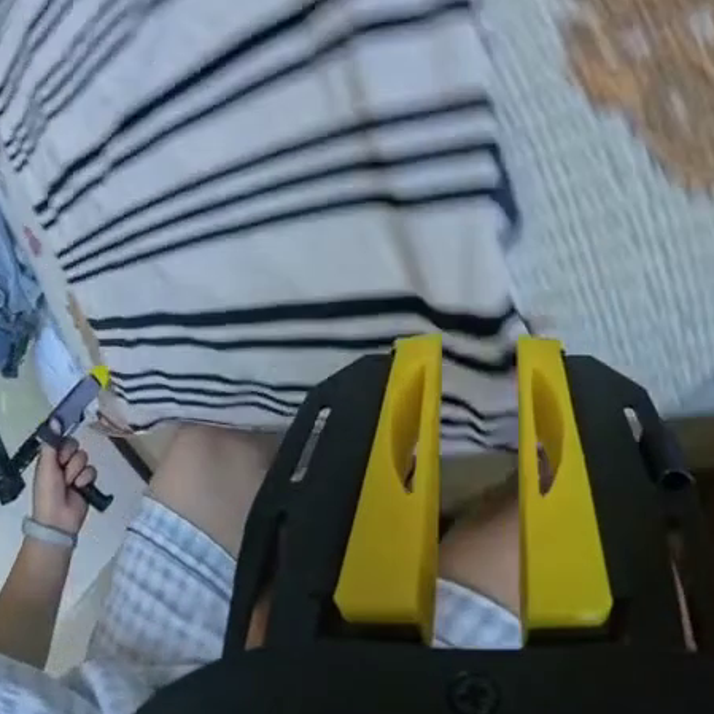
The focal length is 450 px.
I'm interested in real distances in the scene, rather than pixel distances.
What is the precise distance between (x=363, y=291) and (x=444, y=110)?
97mm

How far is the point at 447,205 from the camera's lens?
0.169 meters

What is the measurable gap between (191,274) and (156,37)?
14.8cm

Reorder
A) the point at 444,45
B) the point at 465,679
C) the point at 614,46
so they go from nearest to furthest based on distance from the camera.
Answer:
1. the point at 465,679
2. the point at 614,46
3. the point at 444,45

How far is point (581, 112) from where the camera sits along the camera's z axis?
4.82 inches

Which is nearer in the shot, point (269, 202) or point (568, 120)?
point (568, 120)

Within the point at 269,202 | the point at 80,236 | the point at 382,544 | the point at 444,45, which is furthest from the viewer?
the point at 80,236

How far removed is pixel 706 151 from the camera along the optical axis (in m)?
0.103

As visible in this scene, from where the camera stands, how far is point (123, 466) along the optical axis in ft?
9.050

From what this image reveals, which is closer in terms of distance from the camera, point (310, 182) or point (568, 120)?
point (568, 120)

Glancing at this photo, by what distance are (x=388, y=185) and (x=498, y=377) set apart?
9.8 centimetres

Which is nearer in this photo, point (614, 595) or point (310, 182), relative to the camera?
point (614, 595)

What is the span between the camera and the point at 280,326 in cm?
27.3

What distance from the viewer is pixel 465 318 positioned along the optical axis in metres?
0.192

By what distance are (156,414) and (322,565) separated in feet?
1.578

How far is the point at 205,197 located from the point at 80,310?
14.76 inches

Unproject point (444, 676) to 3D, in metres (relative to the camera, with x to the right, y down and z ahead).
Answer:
(0.008, 0.039, 0.046)

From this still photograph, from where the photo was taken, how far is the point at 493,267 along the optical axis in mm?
171

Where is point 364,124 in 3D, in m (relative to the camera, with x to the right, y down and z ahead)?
(-0.001, -0.094, 0.172)

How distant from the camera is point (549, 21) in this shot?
0.112 metres

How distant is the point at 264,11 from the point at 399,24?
0.228 ft

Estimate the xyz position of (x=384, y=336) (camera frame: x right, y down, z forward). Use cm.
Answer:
(1.4, -1.1, 23.1)

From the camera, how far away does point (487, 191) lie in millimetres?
157
